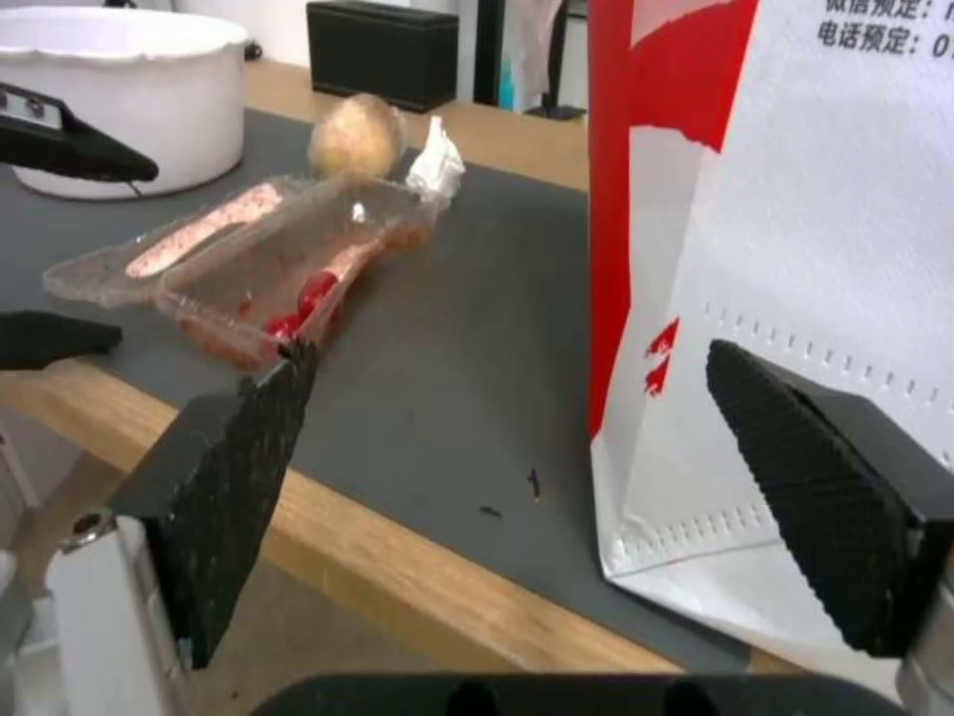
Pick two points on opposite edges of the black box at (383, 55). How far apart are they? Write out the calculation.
True size ≈ 22.4 cm
Endpoints: (309, 44), (456, 66)
Size in pixels = √((456 − 309)² + (66 − 44)²) = 149 px
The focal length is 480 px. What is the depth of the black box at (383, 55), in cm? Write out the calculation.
Distance from the camera = focal length × true size / size in pixels = 480 × 22.4 / 149 = 72.2 cm
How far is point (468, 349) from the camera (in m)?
0.32
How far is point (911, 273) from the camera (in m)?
0.13
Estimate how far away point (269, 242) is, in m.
0.34
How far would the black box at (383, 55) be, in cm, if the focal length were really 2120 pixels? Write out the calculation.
Distance from the camera = focal length × true size / size in pixels = 2120 × 22.4 / 149 = 318.7 cm
